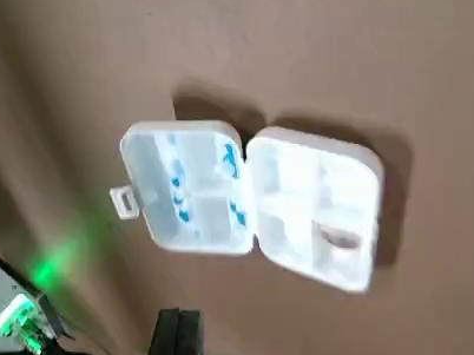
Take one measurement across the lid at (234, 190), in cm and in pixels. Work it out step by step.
Real span ≈ 15.8 cm
Endpoints: (125, 165), (377, 223)
Span in pixels = √((377 − 125)² + (223 − 165)²) = 259 px
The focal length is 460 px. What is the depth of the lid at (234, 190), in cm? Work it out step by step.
Distance from the camera = focal length × real span ÷ span in pixels = 460 × 15.8 ÷ 259 = 28.1 cm
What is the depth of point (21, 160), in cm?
47.6
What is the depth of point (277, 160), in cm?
25.3
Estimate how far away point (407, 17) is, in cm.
18.6
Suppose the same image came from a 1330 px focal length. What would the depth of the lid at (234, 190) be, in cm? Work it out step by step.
Distance from the camera = focal length × real span ÷ span in pixels = 1330 × 15.8 ÷ 259 = 81.1 cm
